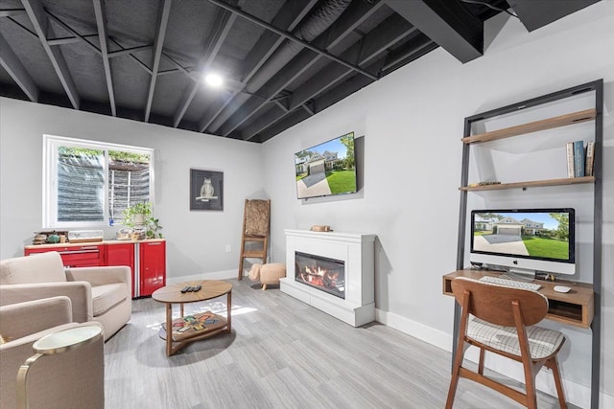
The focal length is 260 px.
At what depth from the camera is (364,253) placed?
2938 mm

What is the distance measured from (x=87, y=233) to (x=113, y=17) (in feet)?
9.30

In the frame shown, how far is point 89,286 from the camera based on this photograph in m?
2.25

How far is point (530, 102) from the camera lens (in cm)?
182

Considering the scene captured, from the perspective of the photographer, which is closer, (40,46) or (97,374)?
(97,374)

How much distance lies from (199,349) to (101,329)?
1446 mm

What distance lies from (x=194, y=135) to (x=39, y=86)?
6.51 feet

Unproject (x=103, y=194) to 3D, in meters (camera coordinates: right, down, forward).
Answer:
(-3.16, -0.15, 4.09)

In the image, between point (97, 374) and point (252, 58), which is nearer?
point (97, 374)

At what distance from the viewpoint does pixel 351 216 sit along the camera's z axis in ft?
11.1

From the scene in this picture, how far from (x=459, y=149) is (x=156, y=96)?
392cm

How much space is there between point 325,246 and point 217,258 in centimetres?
245

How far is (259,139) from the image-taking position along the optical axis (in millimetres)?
5453

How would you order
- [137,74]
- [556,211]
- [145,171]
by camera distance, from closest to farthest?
1. [556,211]
2. [137,74]
3. [145,171]

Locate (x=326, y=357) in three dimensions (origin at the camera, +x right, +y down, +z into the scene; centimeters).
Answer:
(17, 132, 226)

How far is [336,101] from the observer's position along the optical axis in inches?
140

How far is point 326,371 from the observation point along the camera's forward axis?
81.6 inches

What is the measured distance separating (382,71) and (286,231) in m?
2.57

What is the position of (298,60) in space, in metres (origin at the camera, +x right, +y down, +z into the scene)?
(-0.09, -1.52, 2.79)

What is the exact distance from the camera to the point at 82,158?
397cm

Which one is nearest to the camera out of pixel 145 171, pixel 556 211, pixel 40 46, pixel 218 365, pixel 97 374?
pixel 97 374

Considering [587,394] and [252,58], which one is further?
[252,58]

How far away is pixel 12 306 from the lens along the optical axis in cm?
170
